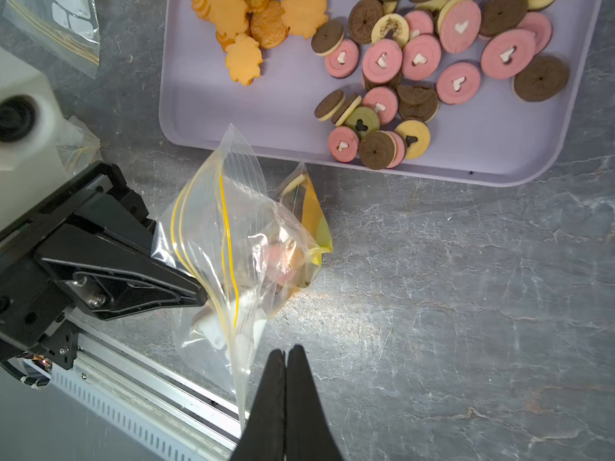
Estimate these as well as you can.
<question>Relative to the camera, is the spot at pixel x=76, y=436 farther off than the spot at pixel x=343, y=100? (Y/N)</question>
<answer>Y</answer>
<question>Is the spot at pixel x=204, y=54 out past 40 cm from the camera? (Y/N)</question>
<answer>N</answer>
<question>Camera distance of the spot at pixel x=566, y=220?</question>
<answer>22.7 cm</answer>
